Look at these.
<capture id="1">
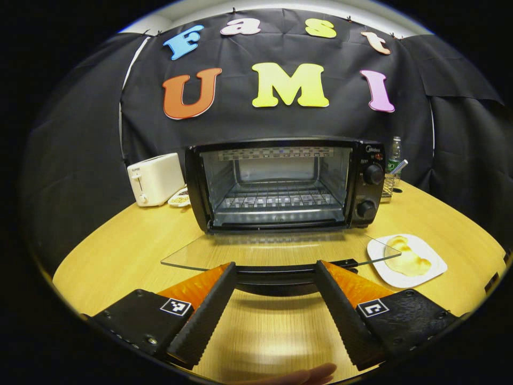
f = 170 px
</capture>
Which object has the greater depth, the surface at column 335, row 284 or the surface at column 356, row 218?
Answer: The surface at column 356, row 218.
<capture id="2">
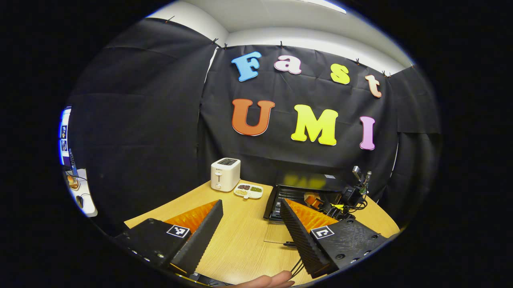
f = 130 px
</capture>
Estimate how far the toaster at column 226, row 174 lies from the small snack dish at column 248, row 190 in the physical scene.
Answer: 15.4 centimeters.
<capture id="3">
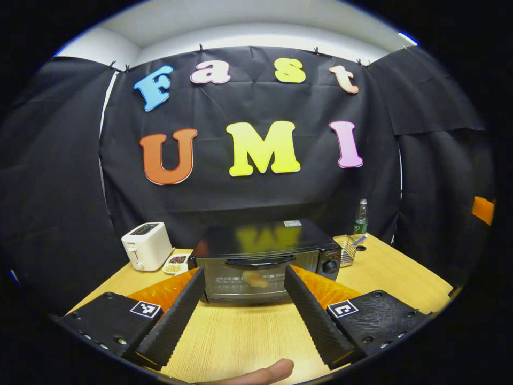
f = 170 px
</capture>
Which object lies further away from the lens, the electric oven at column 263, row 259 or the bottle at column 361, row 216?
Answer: The bottle.
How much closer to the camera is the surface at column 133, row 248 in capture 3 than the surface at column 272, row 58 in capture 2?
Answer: 34.8 centimeters.
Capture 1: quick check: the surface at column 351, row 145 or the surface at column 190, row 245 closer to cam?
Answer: The surface at column 351, row 145.
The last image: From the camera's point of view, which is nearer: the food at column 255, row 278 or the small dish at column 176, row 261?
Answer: The food.
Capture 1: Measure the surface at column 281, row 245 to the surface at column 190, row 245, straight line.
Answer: 16.3 centimeters.
